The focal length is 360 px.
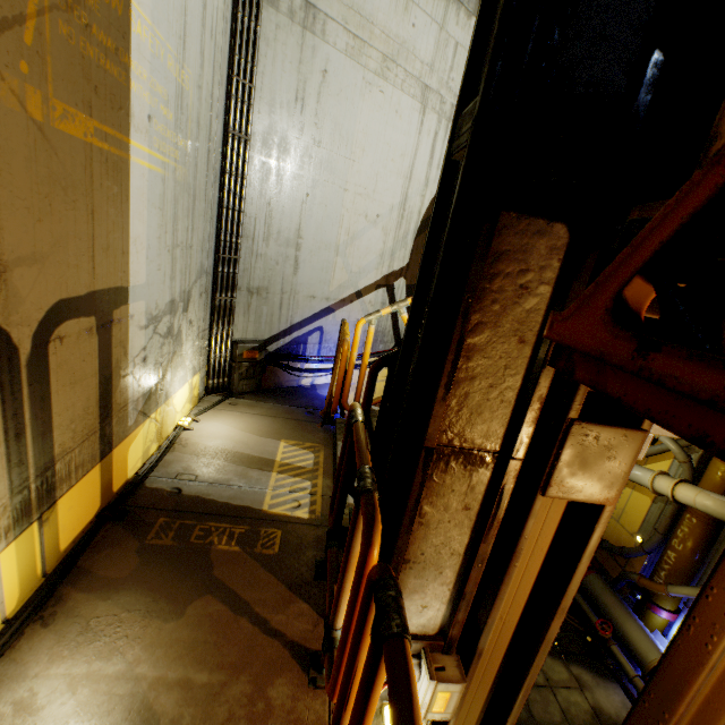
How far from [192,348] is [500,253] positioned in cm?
394

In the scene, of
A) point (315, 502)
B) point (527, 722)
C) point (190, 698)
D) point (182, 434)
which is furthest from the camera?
point (527, 722)

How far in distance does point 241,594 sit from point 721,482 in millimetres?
11220

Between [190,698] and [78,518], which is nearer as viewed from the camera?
[190,698]

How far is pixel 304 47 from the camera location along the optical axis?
15.1 ft

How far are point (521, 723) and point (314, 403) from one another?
7.97m

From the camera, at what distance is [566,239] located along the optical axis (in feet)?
5.46

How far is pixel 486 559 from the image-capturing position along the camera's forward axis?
2127mm

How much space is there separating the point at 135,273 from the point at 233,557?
2.36 meters

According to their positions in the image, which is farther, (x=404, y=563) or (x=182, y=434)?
(x=182, y=434)

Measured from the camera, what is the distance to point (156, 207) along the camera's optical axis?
10.1 ft

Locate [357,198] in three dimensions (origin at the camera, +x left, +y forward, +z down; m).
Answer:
(0.08, 5.84, -2.64)

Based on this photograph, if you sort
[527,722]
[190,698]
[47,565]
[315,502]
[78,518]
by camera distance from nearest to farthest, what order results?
[190,698] < [47,565] < [78,518] < [315,502] < [527,722]

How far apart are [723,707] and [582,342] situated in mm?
3812

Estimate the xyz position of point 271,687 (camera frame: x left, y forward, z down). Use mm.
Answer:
(510, 2027, 1815)

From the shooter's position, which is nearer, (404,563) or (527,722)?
(404,563)

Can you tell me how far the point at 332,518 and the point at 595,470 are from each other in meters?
1.74

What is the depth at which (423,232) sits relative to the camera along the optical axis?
276 inches

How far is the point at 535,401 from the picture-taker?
1836 millimetres

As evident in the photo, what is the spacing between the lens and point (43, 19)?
1.72m

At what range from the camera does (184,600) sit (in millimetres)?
2393

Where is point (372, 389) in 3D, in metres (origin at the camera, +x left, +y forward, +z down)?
(-0.07, 2.73, 0.20)

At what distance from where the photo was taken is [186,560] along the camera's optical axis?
8.80 feet
